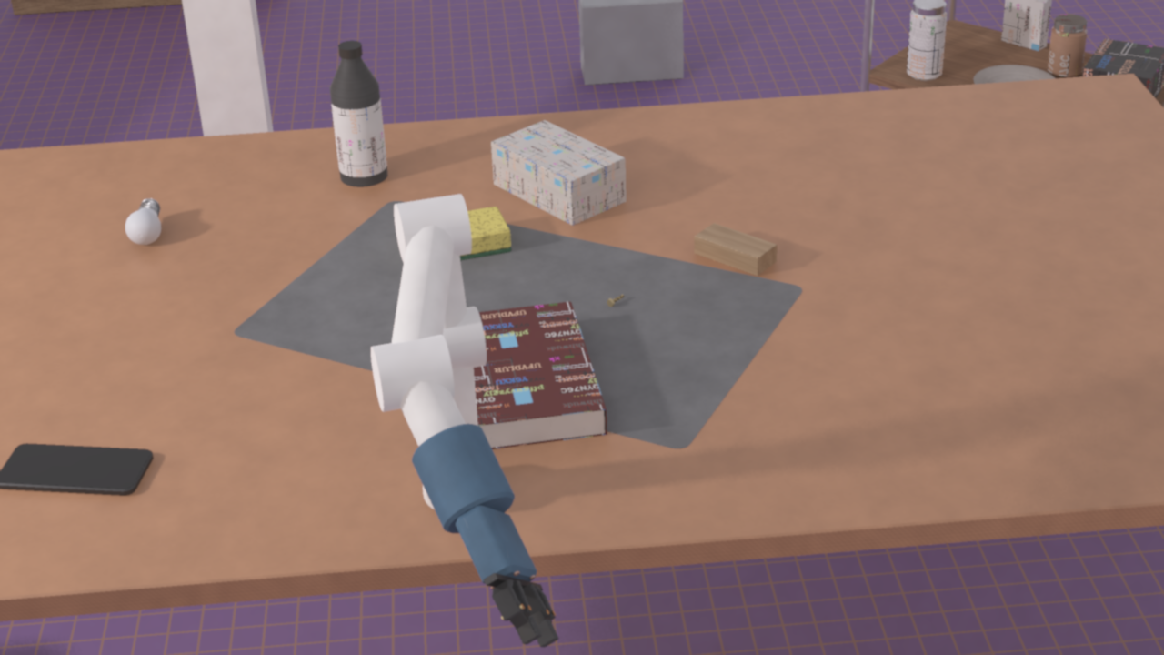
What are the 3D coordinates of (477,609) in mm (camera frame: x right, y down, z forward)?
(-166, 448, 2818)

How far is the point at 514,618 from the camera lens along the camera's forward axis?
139.6 centimetres

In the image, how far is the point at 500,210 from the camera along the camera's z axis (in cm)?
226.1

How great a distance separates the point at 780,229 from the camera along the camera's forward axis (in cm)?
219.4

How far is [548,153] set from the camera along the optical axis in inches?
88.74

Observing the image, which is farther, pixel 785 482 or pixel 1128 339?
pixel 1128 339

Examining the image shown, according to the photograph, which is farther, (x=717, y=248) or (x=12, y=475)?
(x=717, y=248)

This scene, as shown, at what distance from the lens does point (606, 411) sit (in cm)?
182.0

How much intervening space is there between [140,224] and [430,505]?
0.673m

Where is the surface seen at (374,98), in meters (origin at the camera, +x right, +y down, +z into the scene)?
(-0.267, -0.294, 2.277)

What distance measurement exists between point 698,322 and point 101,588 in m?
0.729

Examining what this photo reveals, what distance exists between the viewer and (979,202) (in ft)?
7.340

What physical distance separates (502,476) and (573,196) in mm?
796

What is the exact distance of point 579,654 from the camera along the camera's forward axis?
2.721 meters

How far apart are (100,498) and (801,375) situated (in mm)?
744

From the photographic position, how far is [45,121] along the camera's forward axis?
4.433 meters

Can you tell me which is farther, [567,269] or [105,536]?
[567,269]

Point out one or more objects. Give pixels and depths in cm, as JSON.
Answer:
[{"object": "phone", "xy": [75, 468], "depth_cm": 180.2}, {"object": "bulb", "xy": [145, 223], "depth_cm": 218.8}]
